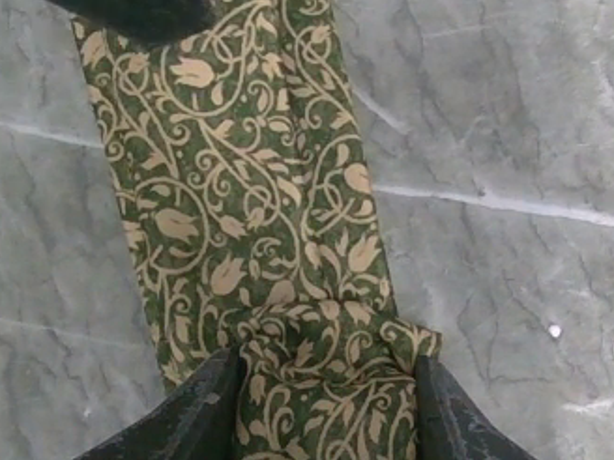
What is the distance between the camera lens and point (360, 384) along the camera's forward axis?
0.139 m

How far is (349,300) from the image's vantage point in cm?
15.4

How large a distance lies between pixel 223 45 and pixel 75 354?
0.225 feet

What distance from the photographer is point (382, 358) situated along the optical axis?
150 millimetres

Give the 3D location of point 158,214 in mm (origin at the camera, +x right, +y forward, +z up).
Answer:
(-29, 161, 3)

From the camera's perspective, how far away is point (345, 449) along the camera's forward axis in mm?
128

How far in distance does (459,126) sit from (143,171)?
0.209ft

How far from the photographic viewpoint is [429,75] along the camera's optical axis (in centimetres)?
16.5

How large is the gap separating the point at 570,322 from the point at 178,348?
0.077 metres

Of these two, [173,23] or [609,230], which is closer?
[173,23]

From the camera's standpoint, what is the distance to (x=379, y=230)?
16.2 cm

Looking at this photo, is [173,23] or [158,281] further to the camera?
[158,281]

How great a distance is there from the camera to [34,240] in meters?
0.170

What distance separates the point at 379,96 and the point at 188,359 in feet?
0.214

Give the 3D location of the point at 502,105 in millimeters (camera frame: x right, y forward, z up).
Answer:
(40, 163, 25)

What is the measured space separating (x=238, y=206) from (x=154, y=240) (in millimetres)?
18

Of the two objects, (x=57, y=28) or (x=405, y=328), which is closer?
(x=405, y=328)

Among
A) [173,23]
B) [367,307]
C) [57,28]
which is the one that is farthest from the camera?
[57,28]

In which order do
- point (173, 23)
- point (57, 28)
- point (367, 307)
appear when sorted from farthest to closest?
1. point (57, 28)
2. point (367, 307)
3. point (173, 23)

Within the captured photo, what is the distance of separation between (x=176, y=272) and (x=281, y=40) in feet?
0.165

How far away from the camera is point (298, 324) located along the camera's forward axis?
15.3 cm

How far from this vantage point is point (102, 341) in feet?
0.544

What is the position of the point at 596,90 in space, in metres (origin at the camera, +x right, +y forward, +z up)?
(0.059, 0.161, 0.028)
